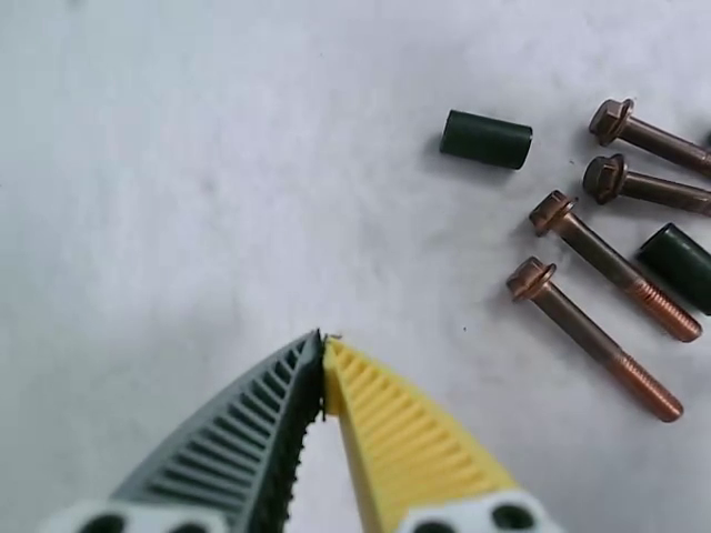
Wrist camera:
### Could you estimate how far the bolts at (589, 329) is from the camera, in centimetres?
16.7 cm

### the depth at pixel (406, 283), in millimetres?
180 mm

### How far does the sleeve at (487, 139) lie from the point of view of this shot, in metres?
0.185 m

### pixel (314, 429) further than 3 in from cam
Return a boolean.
True

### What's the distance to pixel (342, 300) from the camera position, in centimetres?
17.8 cm

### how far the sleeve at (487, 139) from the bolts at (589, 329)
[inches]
3.0 in

